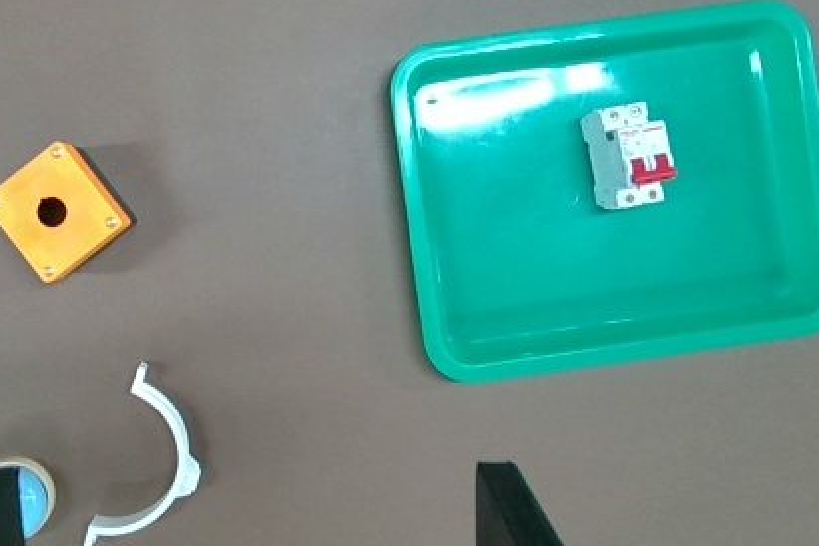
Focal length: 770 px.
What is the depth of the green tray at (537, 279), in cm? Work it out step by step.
True span ≈ 26.2 cm
Edges: (593, 22), (640, 355)
Span in pixels = sqrt((640 - 593)^2 + (355 - 22)^2) = 336 px
Depth = focal length * true span / span in pixels = 770 * 26.2 / 336 = 60.0 cm
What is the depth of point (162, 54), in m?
0.622
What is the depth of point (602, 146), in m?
0.589
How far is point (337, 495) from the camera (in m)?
0.622
